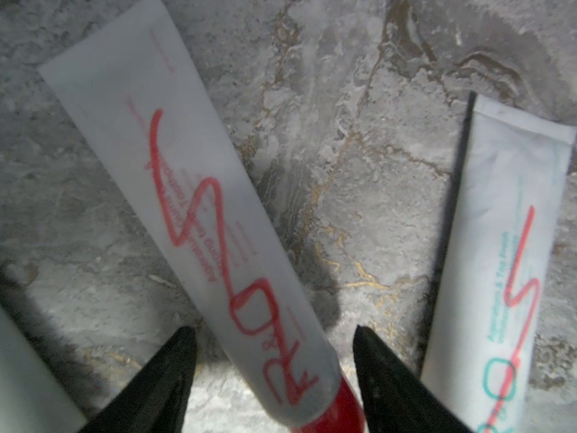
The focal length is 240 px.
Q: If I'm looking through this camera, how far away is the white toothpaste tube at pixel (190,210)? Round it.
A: approx. 8 centimetres
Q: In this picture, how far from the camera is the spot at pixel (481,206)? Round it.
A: approx. 10 centimetres
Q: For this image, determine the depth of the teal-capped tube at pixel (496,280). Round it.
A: approx. 10 centimetres
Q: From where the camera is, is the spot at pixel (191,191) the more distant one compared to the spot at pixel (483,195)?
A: no
